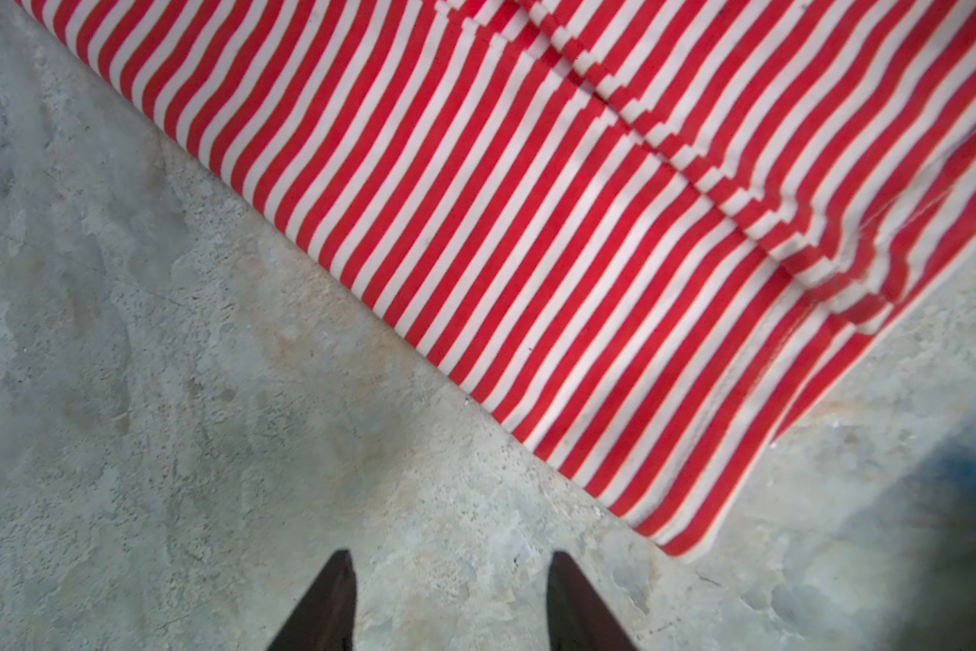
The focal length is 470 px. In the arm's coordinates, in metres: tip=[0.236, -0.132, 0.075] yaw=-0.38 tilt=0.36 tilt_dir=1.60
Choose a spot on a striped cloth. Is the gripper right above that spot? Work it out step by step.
Striped cloth: pixel (635, 127)
Where the gripper would land: (475, 427)
Gap right in the picture ≈ 0.049 m
Gap up in the picture ≈ 0.094 m
Picture right, in the arm's axes = (cos(yaw), sin(yaw)) = (cos(-0.38), sin(-0.38)) = (0.929, -0.371)
Picture up, in the arm's axes = (-sin(yaw), cos(yaw)) = (0.371, 0.929)
Move = gap right * picture right + gap up * picture up = 0.049 * (0.929, -0.371) + 0.094 * (0.371, 0.929) = (0.080, 0.069) m
Target = tip + move = (0.236, -0.132) + (0.080, 0.069) = (0.316, -0.063) m
Distance to move = sqrt(0.080^2 + 0.069^2) = 0.106 m
Lined up (within 0.02 m)? 0.106 >= 0.02, so no
